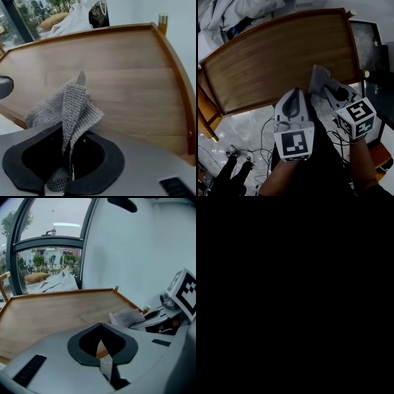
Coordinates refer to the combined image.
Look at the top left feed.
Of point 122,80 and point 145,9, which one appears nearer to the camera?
point 122,80

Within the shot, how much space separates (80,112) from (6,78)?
0.110m

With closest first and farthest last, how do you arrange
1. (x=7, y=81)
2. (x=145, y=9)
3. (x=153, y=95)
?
(x=7, y=81), (x=153, y=95), (x=145, y=9)

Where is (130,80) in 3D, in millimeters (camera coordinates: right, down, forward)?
(50, -25, 156)

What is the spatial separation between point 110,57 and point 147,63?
0.069m

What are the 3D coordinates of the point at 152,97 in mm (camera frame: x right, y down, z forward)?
(75, 1, 138)

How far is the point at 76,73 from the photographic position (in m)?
0.183

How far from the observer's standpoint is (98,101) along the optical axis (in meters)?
0.148

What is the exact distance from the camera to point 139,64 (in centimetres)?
16.8

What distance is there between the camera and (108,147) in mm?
76

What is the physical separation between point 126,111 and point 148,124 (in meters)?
0.032

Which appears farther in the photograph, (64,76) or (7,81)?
(64,76)

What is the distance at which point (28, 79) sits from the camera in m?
0.200

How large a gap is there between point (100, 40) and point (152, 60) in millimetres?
130

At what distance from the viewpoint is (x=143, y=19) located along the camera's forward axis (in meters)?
0.327

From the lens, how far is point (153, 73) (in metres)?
0.155

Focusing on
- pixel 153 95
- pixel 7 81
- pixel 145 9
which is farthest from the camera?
pixel 145 9

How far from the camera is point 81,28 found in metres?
0.385

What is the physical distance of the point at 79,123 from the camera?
8.2 cm

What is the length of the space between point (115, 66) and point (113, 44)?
0.071 m

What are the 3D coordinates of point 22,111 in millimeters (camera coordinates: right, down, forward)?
(-141, 33, 155)

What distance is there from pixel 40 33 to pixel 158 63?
1238 millimetres

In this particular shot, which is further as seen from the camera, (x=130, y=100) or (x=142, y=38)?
(x=142, y=38)
